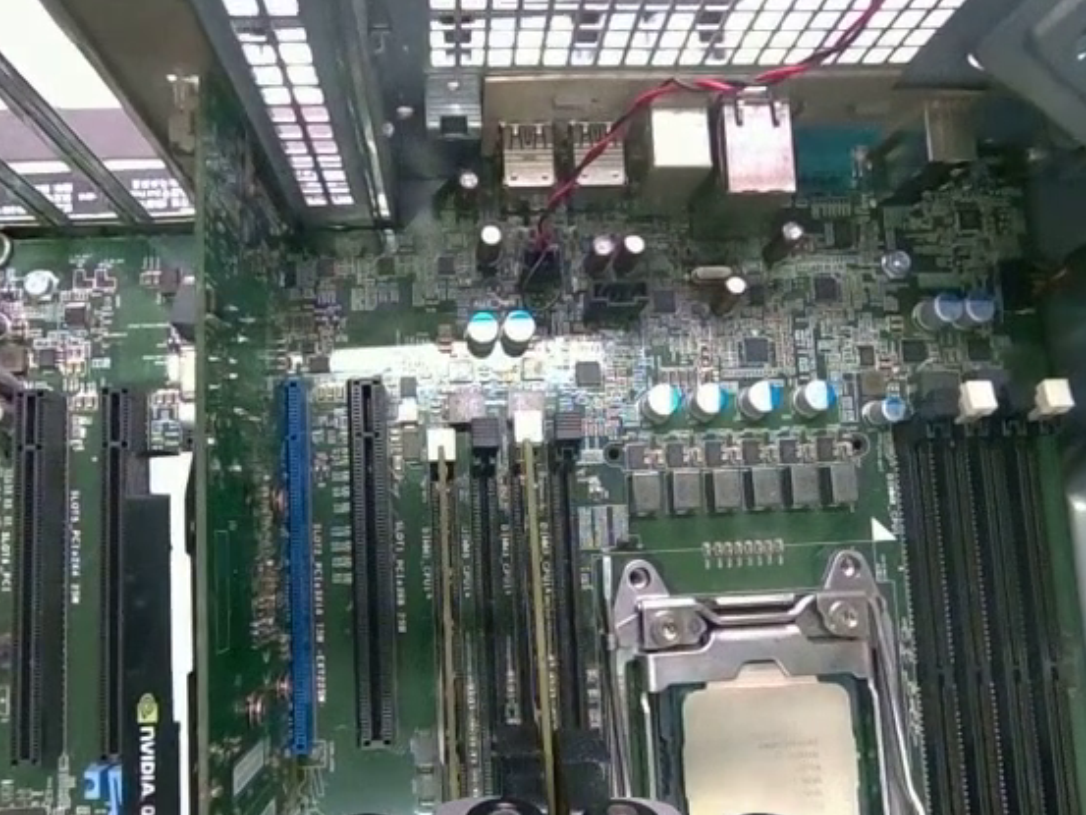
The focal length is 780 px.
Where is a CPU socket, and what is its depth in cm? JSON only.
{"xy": [768, 749], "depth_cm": 19.1}
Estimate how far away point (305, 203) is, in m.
0.191
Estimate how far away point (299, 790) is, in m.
0.189
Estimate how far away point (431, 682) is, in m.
0.195
